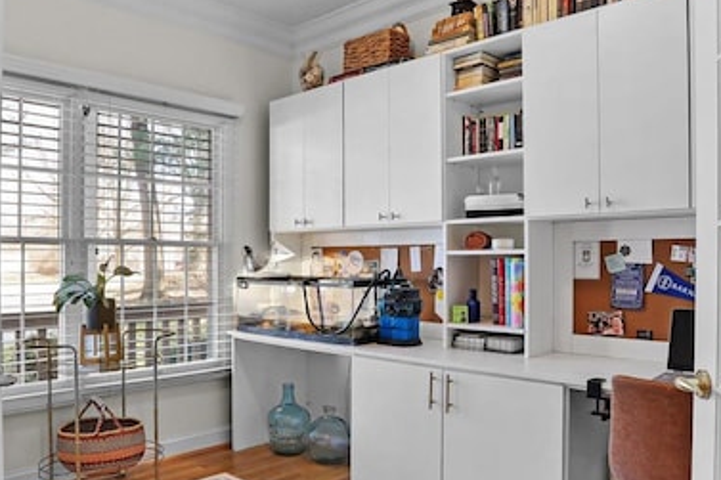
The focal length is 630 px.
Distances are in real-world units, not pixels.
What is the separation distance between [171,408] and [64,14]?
2.21 m

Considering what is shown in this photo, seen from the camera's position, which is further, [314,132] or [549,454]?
[314,132]

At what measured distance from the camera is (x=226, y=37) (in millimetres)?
3865

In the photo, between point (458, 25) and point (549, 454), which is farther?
point (458, 25)

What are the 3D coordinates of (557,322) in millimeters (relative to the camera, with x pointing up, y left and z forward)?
(-384, -906, 2987)

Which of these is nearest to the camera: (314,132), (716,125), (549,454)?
(716,125)

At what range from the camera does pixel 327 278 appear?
10.6 feet

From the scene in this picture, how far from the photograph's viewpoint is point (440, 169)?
3105 mm

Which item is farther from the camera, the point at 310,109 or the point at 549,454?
the point at 310,109

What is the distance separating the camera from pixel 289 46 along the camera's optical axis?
4.22 metres

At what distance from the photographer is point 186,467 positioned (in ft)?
11.1

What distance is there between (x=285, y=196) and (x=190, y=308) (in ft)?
2.93

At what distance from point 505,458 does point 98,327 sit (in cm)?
198

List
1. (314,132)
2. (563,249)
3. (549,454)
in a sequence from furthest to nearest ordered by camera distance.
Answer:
1. (314,132)
2. (563,249)
3. (549,454)

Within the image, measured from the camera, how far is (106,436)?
2.85m

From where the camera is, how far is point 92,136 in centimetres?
326

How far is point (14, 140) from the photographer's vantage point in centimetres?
298

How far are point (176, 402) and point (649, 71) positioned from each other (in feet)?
9.53

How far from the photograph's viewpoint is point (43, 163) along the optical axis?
3093 mm

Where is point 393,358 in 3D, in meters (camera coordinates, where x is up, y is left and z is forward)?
(-0.54, -0.14, 2.86)

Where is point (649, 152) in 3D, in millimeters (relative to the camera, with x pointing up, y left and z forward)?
(331, -1088, 2491)

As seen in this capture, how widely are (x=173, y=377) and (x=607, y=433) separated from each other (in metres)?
2.26

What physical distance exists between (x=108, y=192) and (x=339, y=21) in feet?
5.68
